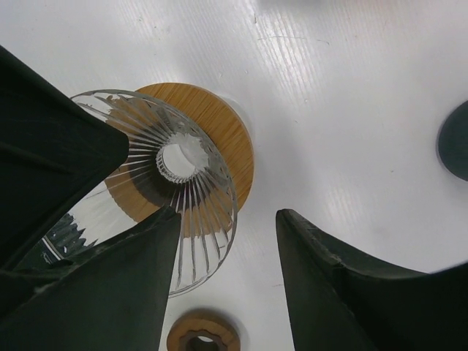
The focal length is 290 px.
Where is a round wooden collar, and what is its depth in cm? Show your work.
Pixel: (207, 109)
Edge pixels: (169, 82), (252, 178)
Size in pixels = sqrt((252 - 169)**2 + (178 - 82)**2) = 127 px
Real size ~ 7.4 cm
Depth = focal length * real size / size in pixels = 290 * 7.4 / 127 = 16.9 cm
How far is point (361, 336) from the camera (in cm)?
6.0
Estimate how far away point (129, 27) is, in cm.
29.4
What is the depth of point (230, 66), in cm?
29.3
